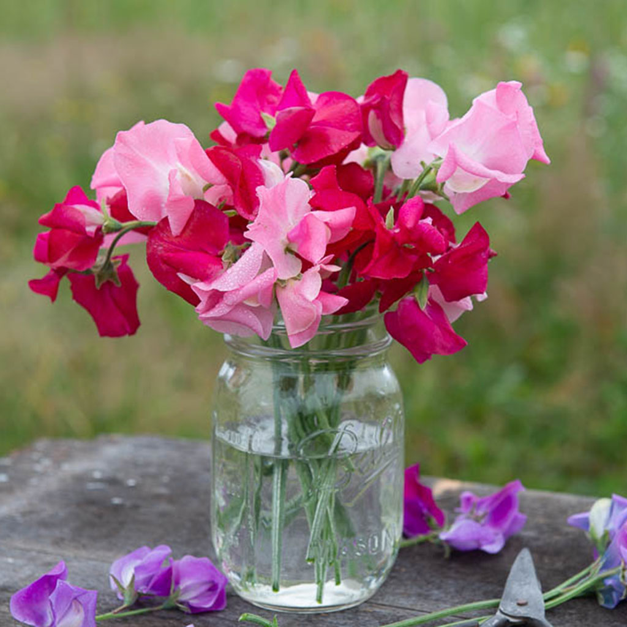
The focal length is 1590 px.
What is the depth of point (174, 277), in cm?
61.5
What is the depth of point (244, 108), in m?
0.647
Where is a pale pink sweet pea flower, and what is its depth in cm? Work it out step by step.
Pixel: (488, 147)
Edges: (450, 202), (523, 95)
Span in the image = sqrt((523 - 450)**2 + (202 - 95)**2) = 130 px
Real span ~ 5.0 cm
Distance = focal length * real span / span in the image = 1590 * 5.0 / 130 = 61.2 cm
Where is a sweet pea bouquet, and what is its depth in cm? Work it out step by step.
Pixel: (300, 211)
Edges: (37, 249), (545, 162)
Span in the image = sqrt((545 - 37)**2 + (249 - 162)**2) = 515 px
Real span ~ 20.2 cm
Distance = focal length * real span / span in the image = 1590 * 20.2 / 515 = 62.4 cm
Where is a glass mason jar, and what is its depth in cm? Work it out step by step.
Pixel: (309, 467)
Edges: (299, 610), (324, 319)
Span in the image = sqrt((324 - 299)**2 + (610 - 319)**2) = 292 px
Real span ~ 12.6 cm
Distance = focal length * real span / span in the image = 1590 * 12.6 / 292 = 68.6 cm
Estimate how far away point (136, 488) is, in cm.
84.7
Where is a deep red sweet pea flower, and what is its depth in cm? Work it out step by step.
Pixel: (188, 250)
Edges: (161, 284), (220, 211)
Span in the image = sqrt((220 - 161)**2 + (284 - 211)**2) = 94 px
Real span ~ 3.6 cm
Distance = focal length * real span / span in the image = 1590 * 3.6 / 94 = 60.9 cm
